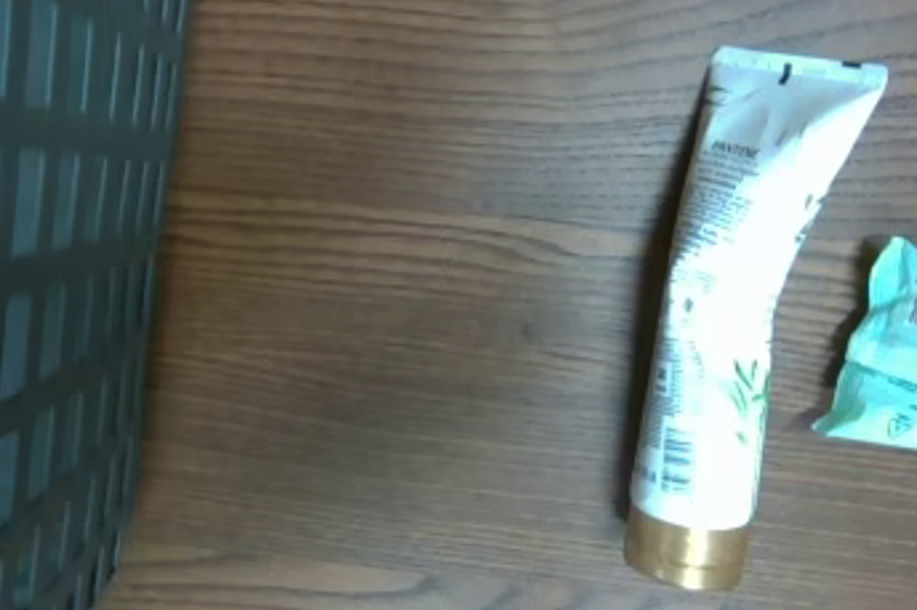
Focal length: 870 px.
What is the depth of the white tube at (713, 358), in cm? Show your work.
True span: about 20.2 cm
Edges: (650, 573), (802, 60)
Span in the image = sqrt((802 - 650)^2 + (573 - 60)^2) = 535 px
Distance from the camera = focal length * true span / span in the image = 870 * 20.2 / 535 = 32.8 cm
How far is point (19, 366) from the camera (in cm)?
23.2
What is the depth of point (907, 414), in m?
0.332
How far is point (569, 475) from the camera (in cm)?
38.1
